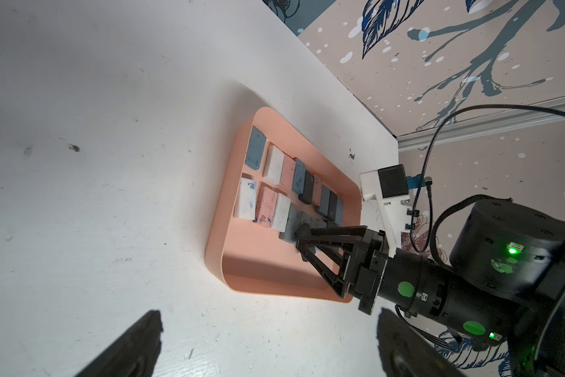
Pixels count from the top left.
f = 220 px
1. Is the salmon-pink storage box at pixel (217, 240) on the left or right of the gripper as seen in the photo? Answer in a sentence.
That's left.
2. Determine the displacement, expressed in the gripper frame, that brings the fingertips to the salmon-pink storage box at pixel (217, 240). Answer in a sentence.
You'd move 49 mm left, 48 mm down and 112 mm forward.
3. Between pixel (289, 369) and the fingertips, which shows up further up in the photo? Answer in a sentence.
In the photo, the fingertips appear further up.
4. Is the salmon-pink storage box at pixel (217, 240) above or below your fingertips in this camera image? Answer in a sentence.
The salmon-pink storage box at pixel (217, 240) appears above the fingertips in the camera image.
